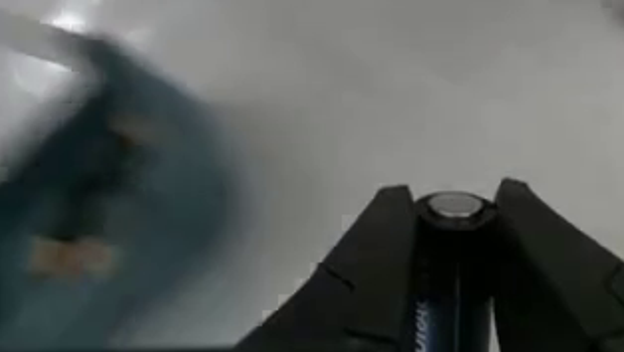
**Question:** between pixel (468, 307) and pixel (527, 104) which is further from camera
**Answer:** pixel (527, 104)

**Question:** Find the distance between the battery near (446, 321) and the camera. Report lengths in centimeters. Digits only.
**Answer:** 9.8

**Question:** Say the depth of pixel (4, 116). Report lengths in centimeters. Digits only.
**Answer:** 42.4

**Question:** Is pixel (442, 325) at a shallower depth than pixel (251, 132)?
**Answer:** Yes

